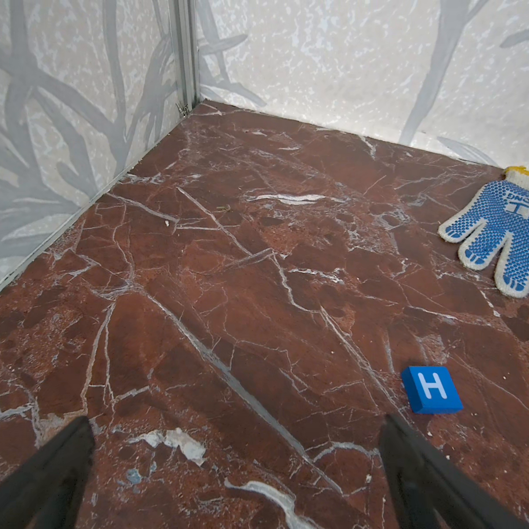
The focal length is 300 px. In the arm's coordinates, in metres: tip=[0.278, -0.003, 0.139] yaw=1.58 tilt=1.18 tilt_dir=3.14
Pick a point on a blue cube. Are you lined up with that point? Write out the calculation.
Blue cube: at (430, 388)
Spot straight below the gripper: (222, 487)
Error right in the image: about 0.155 m
Error up in the image: about 0.055 m
Image right, in the arm's axes = (cos(yaw), sin(yaw)) = (cos(1.58), sin(1.58)) = (-0.009, 1.000)
Image up, in the arm's axes = (-sin(yaw), cos(yaw)) = (-1.000, -0.009)
Move = error right * image right + error up * image up = 0.155 * (-0.009, 1.000) + 0.055 * (-1.000, -0.009) = (-0.056, 0.155) m
Target = tip + move = (0.278, -0.003) + (-0.056, 0.155) = (0.222, 0.152) m
Length of the move = sqrt((-0.056)^2 + 0.155^2) = 0.165 m
Lined up (within 0.02 m)? 0.165 >= 0.02, so no
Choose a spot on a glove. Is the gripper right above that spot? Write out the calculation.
Glove: at (521, 217)
Spot straight below the gripper: (222, 487)
Error right in the image: about 0.349 m
Error up in the image: about 0.242 m
Image right, in the arm's axes = (cos(yaw), sin(yaw)) = (cos(1.58), sin(1.58)) = (-0.009, 1.000)
Image up, in the arm's axes = (-sin(yaw), cos(yaw)) = (-1.000, -0.009)
Move = error right * image right + error up * image up = 0.349 * (-0.009, 1.000) + 0.242 * (-1.000, -0.009) = (-0.245, 0.347) m
Target = tip + move = (0.278, -0.003) + (-0.245, 0.347) = (0.033, 0.344) m
Length of the move = sqrt((-0.245)^2 + 0.347^2) = 0.425 m
Lined up (within 0.02 m)? 0.425 >= 0.02, so no
